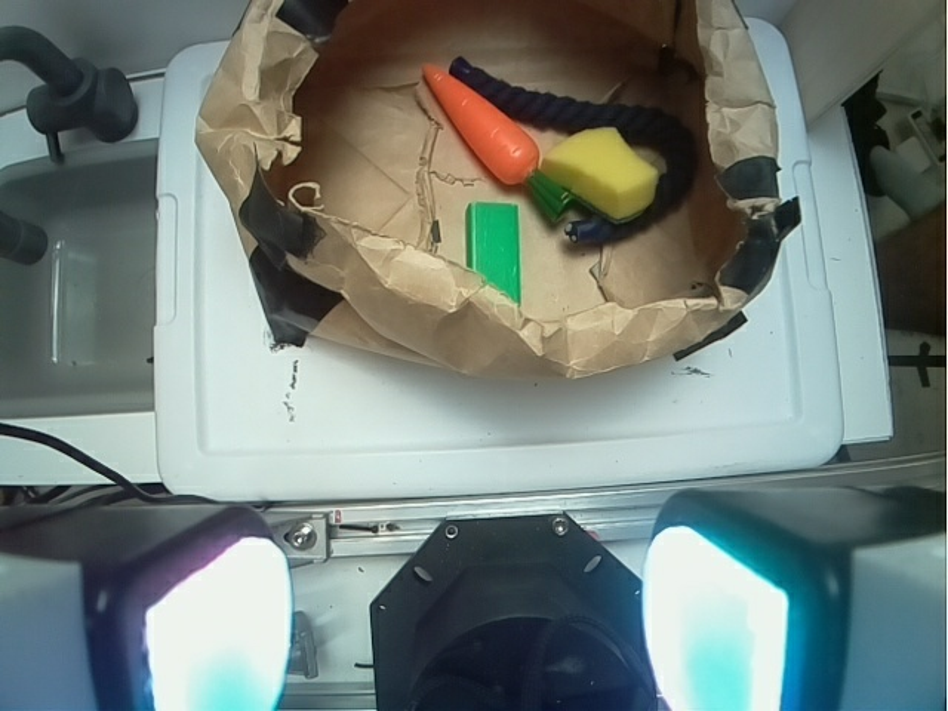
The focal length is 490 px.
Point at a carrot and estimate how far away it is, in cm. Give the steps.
Position in the image: (483, 123)
Edge pixels: (461, 138), (494, 105)
Span in pixels = √((494 - 461)² + (138 - 105)²) = 47 px
True span ≈ 2.6 cm
Depth = focal length · true span / span in pixels = 490 · 2.6 / 47 = 27.1 cm
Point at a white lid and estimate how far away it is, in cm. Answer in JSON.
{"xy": [489, 416], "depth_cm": 29.0}
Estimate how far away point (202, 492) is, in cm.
28.8
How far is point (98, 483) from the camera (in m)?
0.298
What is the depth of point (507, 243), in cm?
28.4
